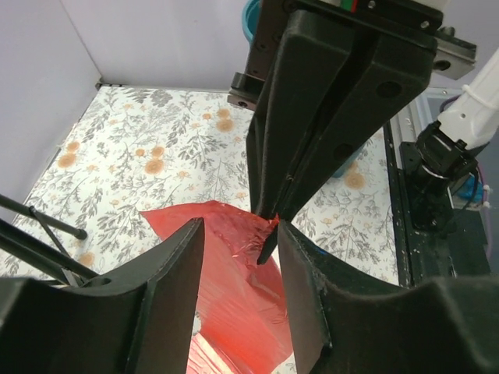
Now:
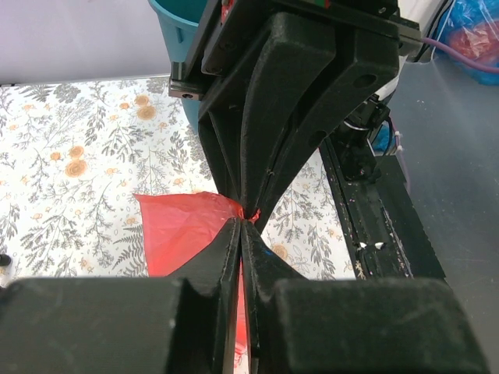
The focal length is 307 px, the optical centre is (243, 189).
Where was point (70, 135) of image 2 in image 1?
[156, 135]
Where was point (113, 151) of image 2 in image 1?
[188, 156]
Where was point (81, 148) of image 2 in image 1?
[162, 149]
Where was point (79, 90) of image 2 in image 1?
[172, 97]
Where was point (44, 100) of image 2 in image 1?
[141, 101]
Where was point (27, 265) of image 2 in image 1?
[98, 243]
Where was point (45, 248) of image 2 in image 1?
[115, 232]
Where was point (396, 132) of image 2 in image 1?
[485, 186]
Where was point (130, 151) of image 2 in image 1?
[203, 159]
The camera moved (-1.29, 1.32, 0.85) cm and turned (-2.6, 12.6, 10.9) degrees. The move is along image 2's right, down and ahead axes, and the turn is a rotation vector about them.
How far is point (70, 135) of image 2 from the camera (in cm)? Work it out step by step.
Match in image 1: (156, 135)
Lens distortion: small
Corrected for the turn = (156, 135) rotated by (2.6, -12.6, -10.9) degrees = (65, 141)
Parallax in y = 141 - 135 = 6 px, too small to triangulate
Estimated depth ≈ 61.3 cm
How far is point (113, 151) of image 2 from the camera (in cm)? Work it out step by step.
Match in image 1: (188, 156)
Lens distortion: small
Corrected for the turn = (188, 156) rotated by (2.6, -12.6, -10.9) degrees = (107, 158)
Parallax in y = 158 - 151 = 7 px, too small to triangulate
Estimated depth ≈ 59.4 cm
